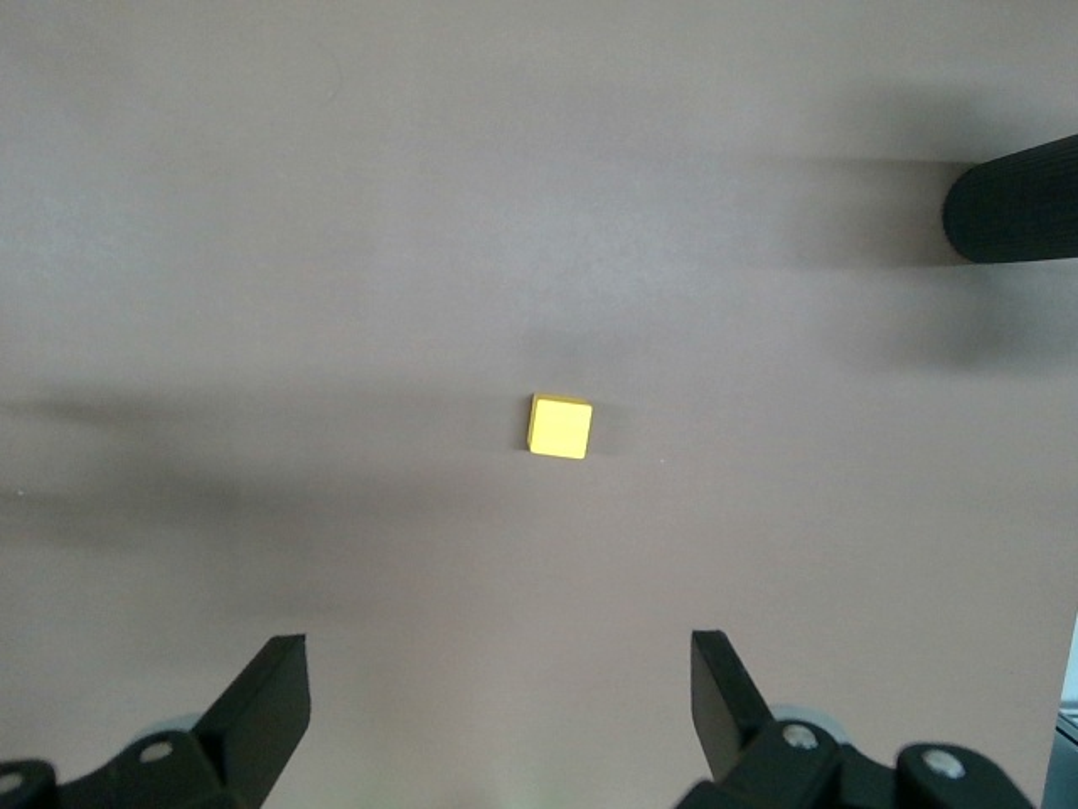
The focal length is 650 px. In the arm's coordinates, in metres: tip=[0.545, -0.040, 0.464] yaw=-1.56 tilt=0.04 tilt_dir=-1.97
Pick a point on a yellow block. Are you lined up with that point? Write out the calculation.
Yellow block: at (560, 428)
Going straight down, the gripper lands at: (507, 405)
Gap right in the picture ≈ 0.047 m
Gap up in the picture ≈ -0.017 m
Picture right, in the arm's axes = (cos(yaw), sin(yaw)) = (cos(-1.56), sin(-1.56)) = (0.011, -1.000)
Picture up, in the arm's axes = (-sin(yaw), cos(yaw)) = (1.000, 0.011)
Move = gap right * picture right + gap up * picture up = 0.047 * (0.011, -1.000) + (-0.017) * (1.000, 0.011) = (-0.016, -0.047) m
New position = tip + move = (0.545, -0.040) + (-0.016, -0.047) = (0.529, -0.087) m
Length of the move = sqrt((-0.016)^2 + (-0.047)^2) = 0.050 m
Lined up (within 0.02 m)? 0.050 >= 0.02, so no
